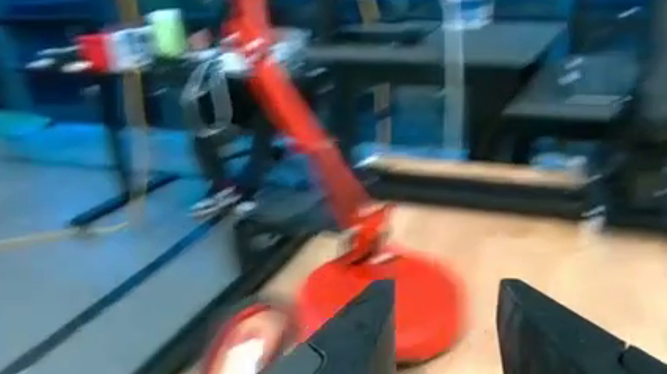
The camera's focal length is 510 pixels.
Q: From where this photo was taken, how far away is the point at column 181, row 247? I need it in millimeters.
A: 2459 mm
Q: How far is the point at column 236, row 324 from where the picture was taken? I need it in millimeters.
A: 208 mm
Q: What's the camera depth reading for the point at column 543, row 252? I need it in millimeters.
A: 528 mm
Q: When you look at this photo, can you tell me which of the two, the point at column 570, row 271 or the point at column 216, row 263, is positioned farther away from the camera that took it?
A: The point at column 216, row 263
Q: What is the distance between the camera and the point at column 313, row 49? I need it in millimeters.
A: 1068 mm
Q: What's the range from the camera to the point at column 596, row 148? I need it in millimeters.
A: 804 mm
